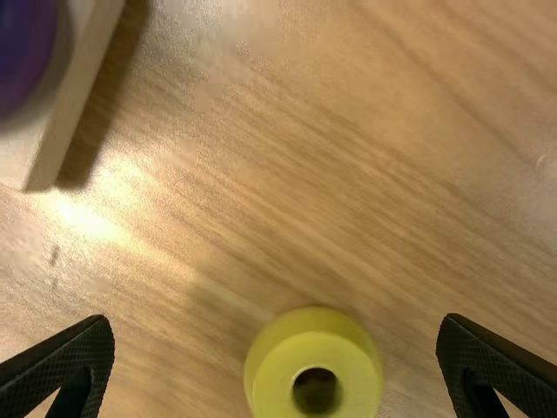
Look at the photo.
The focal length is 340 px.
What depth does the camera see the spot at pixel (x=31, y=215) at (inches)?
about 5.0 in
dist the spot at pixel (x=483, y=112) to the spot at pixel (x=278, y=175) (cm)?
about 8.0 cm
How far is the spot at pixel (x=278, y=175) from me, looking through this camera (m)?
about 0.126 m
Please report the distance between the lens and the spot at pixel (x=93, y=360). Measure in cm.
about 8.6 cm
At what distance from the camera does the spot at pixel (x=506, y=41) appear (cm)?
about 12.3 cm
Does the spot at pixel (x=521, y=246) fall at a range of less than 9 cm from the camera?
nope
